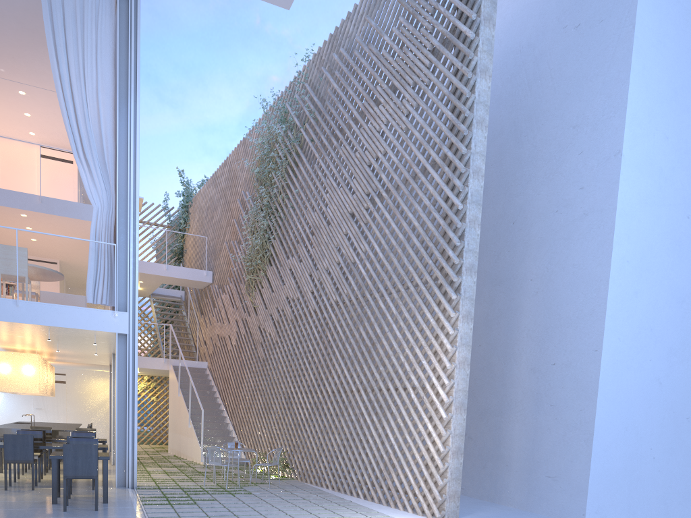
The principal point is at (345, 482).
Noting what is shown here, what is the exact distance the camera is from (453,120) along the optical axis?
3.58m

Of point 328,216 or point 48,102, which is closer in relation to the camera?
point 328,216

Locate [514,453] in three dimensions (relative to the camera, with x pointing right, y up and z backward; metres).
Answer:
(1.39, 0.23, -4.56)

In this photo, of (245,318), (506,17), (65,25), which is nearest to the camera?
(65,25)

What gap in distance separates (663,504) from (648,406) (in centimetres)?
77

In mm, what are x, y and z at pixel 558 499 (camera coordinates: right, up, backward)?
(1581, -129, -4123)

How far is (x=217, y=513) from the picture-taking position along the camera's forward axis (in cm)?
359

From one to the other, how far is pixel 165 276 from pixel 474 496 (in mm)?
5741

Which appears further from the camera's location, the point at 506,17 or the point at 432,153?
the point at 506,17

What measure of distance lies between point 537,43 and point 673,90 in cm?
121

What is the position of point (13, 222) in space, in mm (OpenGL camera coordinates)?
(-3568, 2784, -5961)

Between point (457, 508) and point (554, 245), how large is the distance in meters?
2.13

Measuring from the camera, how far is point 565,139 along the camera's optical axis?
4055mm

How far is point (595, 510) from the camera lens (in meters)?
3.92

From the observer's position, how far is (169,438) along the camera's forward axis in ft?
27.0

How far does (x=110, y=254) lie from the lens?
436 cm

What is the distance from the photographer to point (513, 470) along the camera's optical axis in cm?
457

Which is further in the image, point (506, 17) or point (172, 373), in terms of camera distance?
point (172, 373)

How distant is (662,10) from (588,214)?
1283 millimetres

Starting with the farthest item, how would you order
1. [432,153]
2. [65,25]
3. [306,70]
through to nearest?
[306,70], [65,25], [432,153]

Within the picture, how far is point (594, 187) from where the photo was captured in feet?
12.5

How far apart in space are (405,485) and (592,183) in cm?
245

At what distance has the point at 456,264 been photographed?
3671 mm
